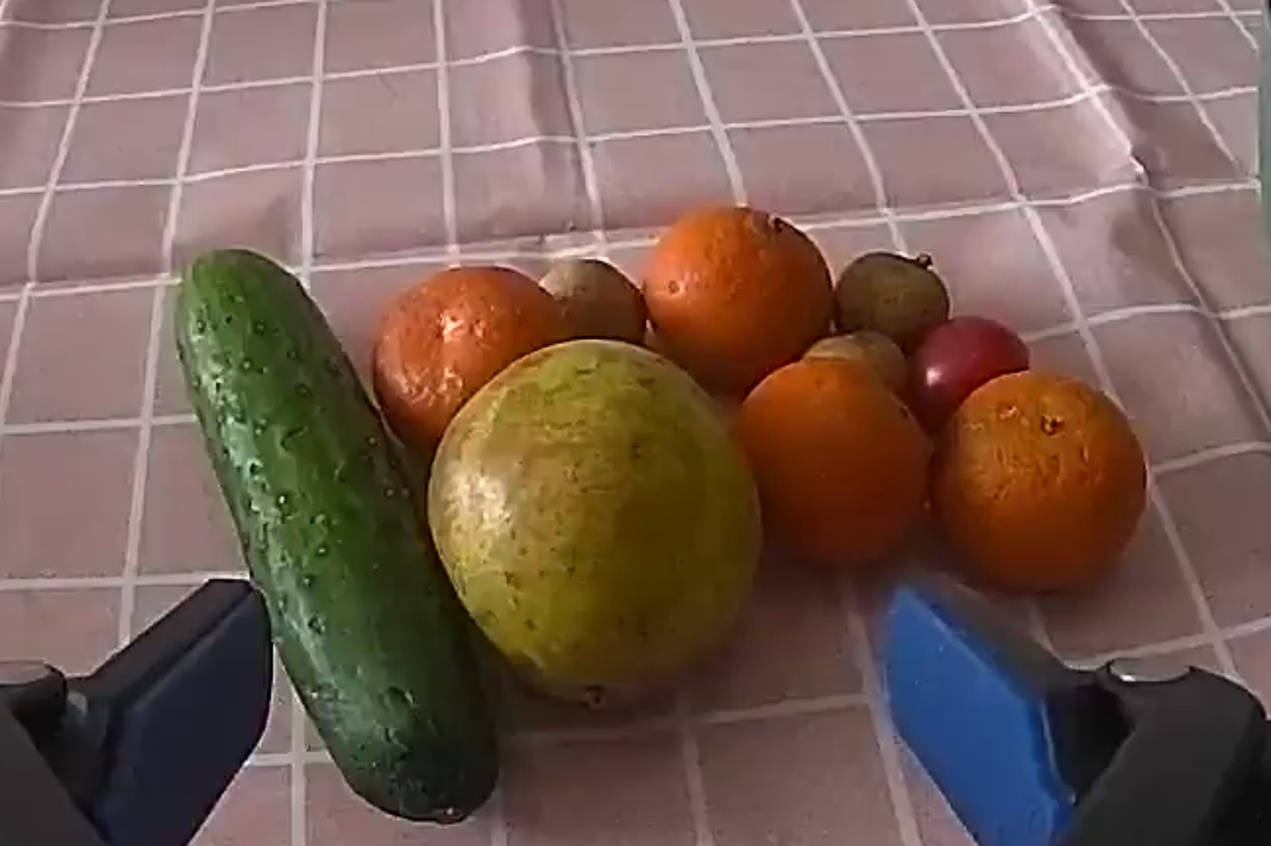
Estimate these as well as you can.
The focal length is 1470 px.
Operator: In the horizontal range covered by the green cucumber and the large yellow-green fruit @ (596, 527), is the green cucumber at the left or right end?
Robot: left
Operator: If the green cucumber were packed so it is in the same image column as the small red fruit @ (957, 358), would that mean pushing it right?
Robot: yes
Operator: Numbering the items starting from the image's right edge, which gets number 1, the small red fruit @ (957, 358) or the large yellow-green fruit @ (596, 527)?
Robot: the small red fruit
